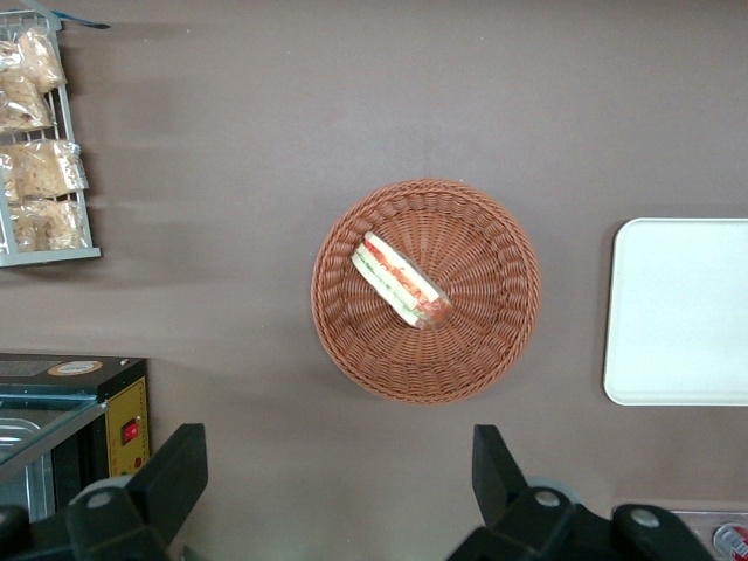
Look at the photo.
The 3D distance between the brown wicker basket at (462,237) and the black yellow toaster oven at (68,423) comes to 523 mm.
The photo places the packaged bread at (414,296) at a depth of 513 mm.
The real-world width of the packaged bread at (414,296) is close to 54 mm.
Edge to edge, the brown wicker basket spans 291 mm.
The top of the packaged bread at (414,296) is 130 mm above the work surface.
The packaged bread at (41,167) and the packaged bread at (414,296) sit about 510 mm from each other.
